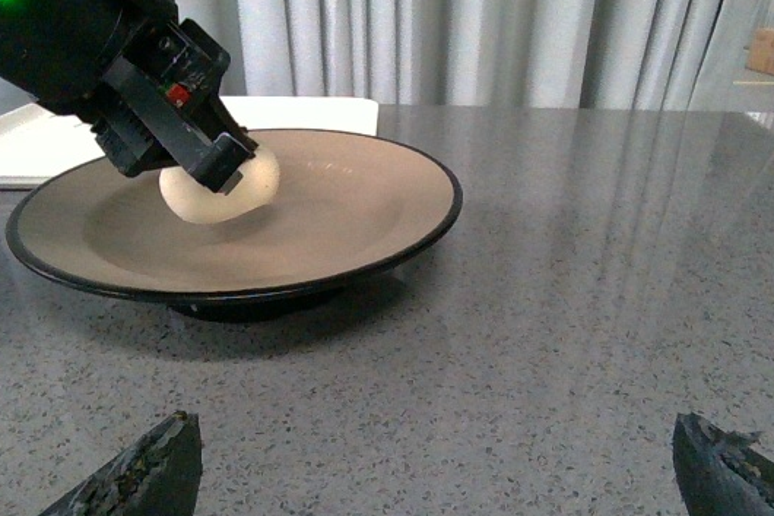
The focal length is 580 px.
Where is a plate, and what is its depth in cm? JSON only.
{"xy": [346, 219], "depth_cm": 34.1}
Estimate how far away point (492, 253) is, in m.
0.352
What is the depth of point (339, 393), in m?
0.239
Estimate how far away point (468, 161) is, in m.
0.506
